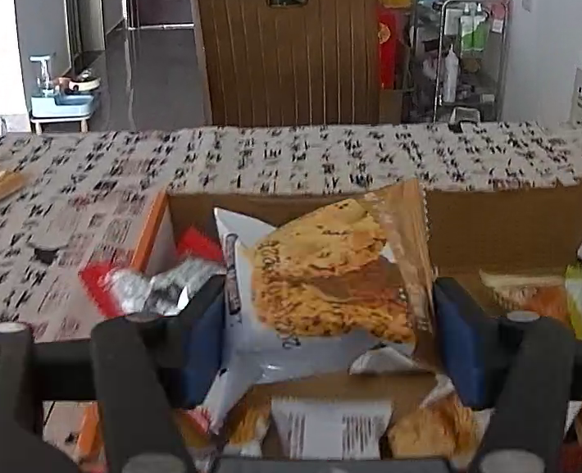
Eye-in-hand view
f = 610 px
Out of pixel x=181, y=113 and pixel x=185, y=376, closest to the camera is pixel x=185, y=376.
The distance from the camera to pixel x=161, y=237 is 38cm.
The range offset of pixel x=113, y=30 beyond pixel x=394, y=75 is 239cm.
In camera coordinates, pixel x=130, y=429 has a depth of 7cm.
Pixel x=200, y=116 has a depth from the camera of 285cm.
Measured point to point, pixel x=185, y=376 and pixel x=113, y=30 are 471cm apart.
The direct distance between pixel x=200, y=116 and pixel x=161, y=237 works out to 256cm.
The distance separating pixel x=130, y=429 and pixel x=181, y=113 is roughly 291cm.
